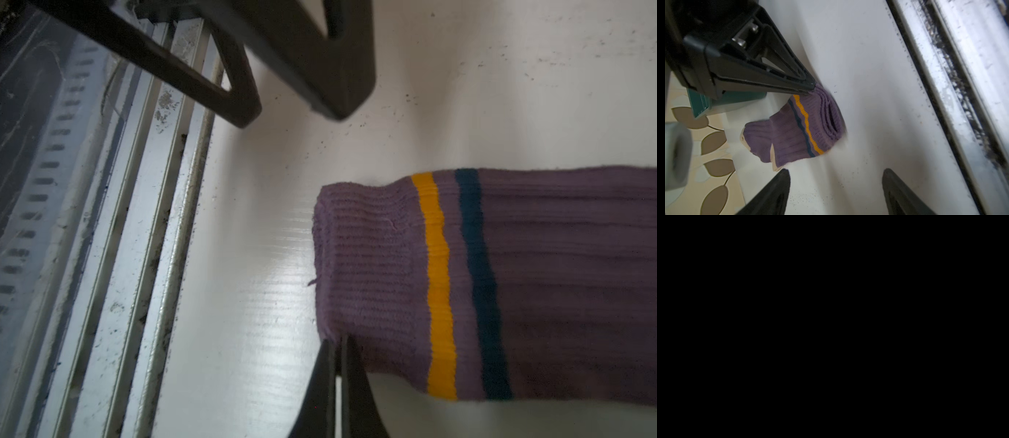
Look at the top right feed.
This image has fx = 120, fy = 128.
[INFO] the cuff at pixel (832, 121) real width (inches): 0.8
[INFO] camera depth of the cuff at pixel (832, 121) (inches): 5.4
